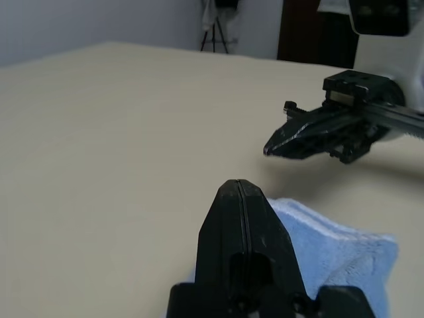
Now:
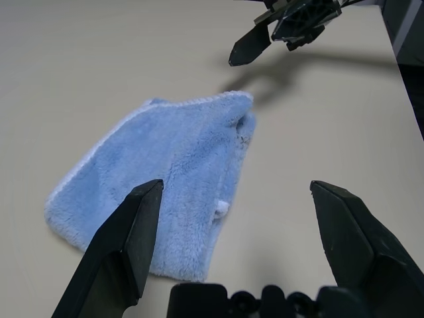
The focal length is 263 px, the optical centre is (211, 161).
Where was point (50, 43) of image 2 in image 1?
[111, 90]
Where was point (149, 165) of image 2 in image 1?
hidden
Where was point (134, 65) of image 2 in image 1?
[198, 125]
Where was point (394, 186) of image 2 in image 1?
out of view
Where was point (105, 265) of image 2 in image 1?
on the gripper
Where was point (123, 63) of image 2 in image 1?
[186, 121]
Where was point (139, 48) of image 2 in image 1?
[204, 102]
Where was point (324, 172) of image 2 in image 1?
out of view
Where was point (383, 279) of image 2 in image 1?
on the gripper
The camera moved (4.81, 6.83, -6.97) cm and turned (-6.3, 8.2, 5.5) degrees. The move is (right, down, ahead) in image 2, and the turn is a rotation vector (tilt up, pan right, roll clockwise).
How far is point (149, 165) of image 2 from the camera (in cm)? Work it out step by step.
Same point in image 1: hidden, so can't triangulate
Depth by eye ≈ 24.2 cm
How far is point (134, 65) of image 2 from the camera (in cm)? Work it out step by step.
Same point in image 1: (198, 125)
Lens distortion: small
With the camera's turn undone = (198, 125) rotated by (6.3, -8.2, -5.5) degrees = (154, 97)
Shift in y = 97 - 65 = 32 px
Pixels from centre = 97 - 161 = -64 px
Depth = (focal length × move down - pixels from centre × move ahead) / shift = (263 × 6.83 - (-64) × (-6.97)) / 32 = (1796.29 - 446.08) / 32 = 1350.21 / 32 = 42.2 cm
